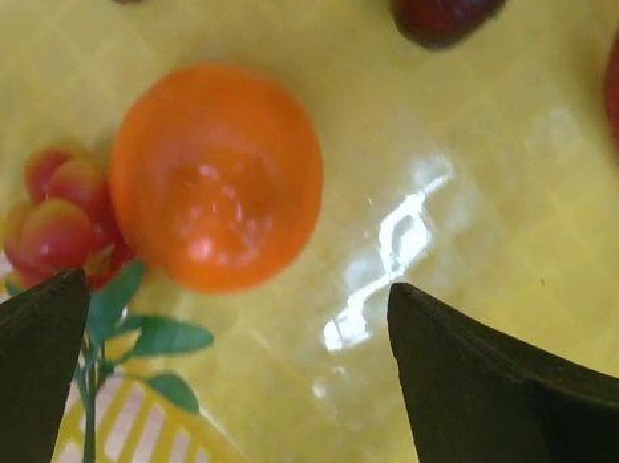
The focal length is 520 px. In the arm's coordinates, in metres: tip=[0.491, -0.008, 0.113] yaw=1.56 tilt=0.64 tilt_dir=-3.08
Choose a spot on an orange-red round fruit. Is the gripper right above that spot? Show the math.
Orange-red round fruit: pixel (217, 177)
Where the gripper would land: (241, 257)
Error right in the image: about -0.009 m
Error up in the image: about 0.028 m
Image right, in the arm's axes = (cos(yaw), sin(yaw)) = (cos(1.56), sin(1.56)) = (0.011, 1.000)
Image up, in the arm's axes = (-sin(yaw), cos(yaw)) = (-1.000, 0.011)
Move = error right * image right + error up * image up = -0.009 * (0.011, 1.000) + 0.028 * (-1.000, 0.011) = (-0.028, -0.009) m
Goal = tip + move = (0.491, -0.008) + (-0.028, -0.009) = (0.463, -0.017) m
Length of the move = sqrt((-0.028)^2 + (-0.009)^2) = 0.029 m
Lined up (within 0.02 m)? 0.029 >= 0.02, so no
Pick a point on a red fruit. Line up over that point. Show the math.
Red fruit: pixel (45, 161)
Where the gripper would land: (241, 257)
Error right in the image: about -0.081 m
Error up in the image: about 0.027 m
Image right, in the arm's axes = (cos(yaw), sin(yaw)) = (cos(1.56), sin(1.56)) = (0.011, 1.000)
Image up, in the arm's axes = (-sin(yaw), cos(yaw)) = (-1.000, 0.011)
Move = error right * image right + error up * image up = -0.081 * (0.011, 1.000) + 0.027 * (-1.000, 0.011) = (-0.028, -0.081) m
Goal = tip + move = (0.491, -0.008) + (-0.028, -0.081) = (0.463, -0.089) m
Length of the move = sqrt((-0.028)^2 + (-0.081)^2) = 0.086 m
Lined up before moving (within 0.02 m)? 0.086 >= 0.02, so no
